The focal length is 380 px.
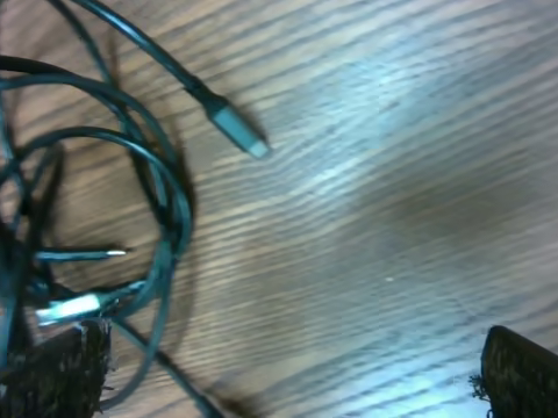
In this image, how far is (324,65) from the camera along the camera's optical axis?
155 millimetres

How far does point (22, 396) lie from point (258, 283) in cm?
11.3

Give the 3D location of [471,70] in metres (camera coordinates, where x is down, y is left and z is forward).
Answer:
(-0.053, -0.074, 0.139)

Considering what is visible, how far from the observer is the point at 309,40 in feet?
0.510

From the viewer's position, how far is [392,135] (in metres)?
0.150

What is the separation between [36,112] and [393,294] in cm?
19.8

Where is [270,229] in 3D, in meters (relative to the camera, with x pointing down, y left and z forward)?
(0.009, 0.004, 0.170)

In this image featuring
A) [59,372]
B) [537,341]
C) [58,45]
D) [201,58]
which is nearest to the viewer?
[59,372]

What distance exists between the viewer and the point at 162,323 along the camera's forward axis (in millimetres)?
189

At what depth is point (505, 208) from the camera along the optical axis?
141 mm

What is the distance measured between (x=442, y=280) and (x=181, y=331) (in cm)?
12.5

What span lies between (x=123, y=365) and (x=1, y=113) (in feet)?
0.481

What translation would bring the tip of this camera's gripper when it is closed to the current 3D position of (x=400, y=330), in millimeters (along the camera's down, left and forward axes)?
(17, -46, 63)

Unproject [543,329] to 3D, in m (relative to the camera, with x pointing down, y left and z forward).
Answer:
(0.047, -0.104, 0.142)

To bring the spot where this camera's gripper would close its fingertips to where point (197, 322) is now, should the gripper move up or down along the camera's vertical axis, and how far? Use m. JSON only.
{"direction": "down", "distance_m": 0.021}

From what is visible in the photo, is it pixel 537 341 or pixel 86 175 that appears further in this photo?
pixel 86 175

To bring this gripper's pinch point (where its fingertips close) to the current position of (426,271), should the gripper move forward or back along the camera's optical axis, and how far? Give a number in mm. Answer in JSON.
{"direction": "forward", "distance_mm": 57}

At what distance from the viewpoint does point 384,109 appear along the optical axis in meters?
0.150

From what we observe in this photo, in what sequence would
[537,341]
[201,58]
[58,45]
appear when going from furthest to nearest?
[58,45] → [201,58] → [537,341]

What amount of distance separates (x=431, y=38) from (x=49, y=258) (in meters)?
0.209

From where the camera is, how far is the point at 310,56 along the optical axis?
156mm

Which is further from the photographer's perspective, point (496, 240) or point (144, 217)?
point (144, 217)

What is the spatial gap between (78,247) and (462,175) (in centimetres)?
18.9

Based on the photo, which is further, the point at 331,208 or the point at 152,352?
the point at 152,352

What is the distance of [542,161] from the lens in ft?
0.444

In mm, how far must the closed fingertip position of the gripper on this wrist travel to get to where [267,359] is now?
91

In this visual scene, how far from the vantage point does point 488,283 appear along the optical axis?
0.478 ft
